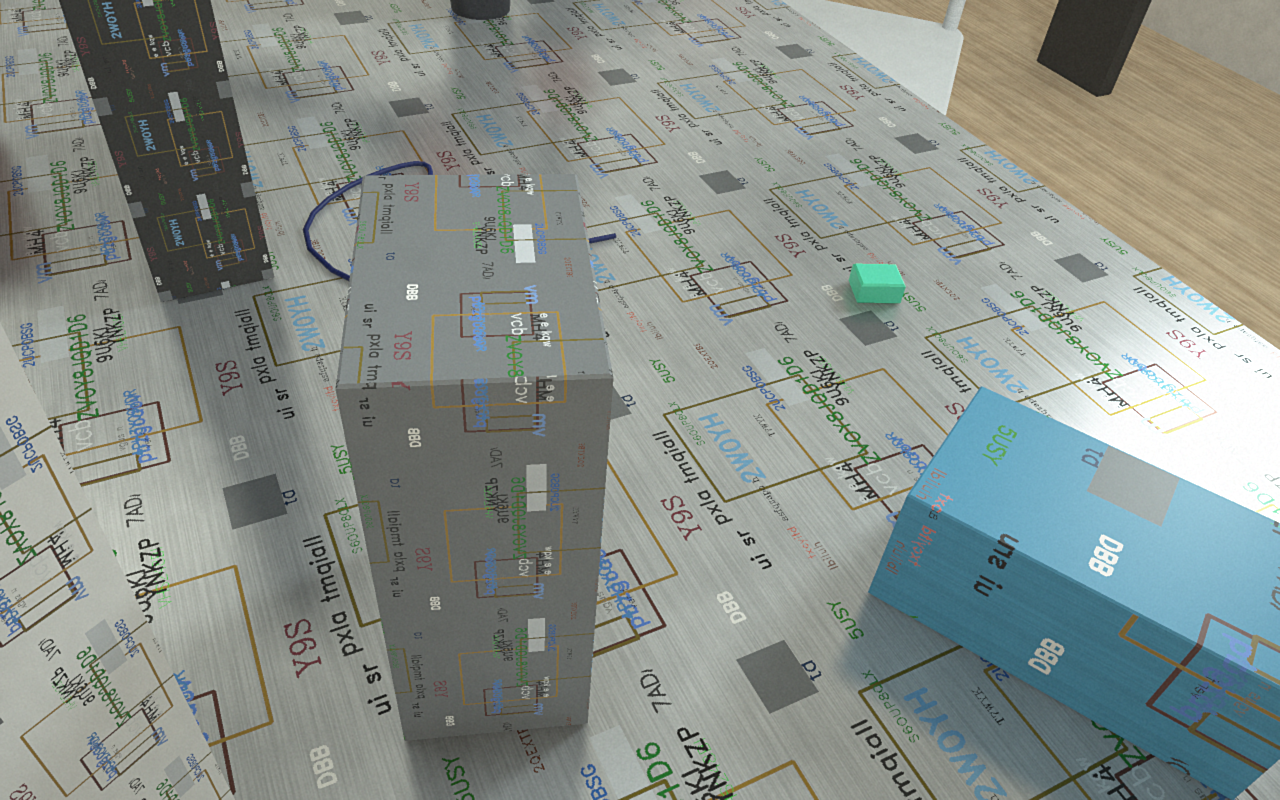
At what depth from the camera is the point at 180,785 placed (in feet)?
0.789

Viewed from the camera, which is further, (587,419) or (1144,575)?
(1144,575)

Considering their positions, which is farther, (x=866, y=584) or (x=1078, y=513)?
(x=866, y=584)

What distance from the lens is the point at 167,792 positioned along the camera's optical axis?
0.237 meters

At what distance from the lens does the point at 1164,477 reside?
354 mm

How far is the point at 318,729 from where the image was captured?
0.322m

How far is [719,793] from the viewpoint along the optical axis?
0.316 metres

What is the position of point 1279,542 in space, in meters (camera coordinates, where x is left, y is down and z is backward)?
(-0.224, 0.050, -0.335)

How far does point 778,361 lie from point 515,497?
0.260 meters

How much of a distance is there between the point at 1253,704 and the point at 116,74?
48.4cm

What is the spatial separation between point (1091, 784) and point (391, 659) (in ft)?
0.786

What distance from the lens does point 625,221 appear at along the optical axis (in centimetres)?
56.1

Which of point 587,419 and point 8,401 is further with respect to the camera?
point 587,419

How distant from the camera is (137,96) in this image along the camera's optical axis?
1.344 ft

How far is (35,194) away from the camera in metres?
0.536

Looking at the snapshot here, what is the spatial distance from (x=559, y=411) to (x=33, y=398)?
105 mm

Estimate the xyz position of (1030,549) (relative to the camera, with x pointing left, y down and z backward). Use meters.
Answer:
(-0.133, 0.051, -0.324)
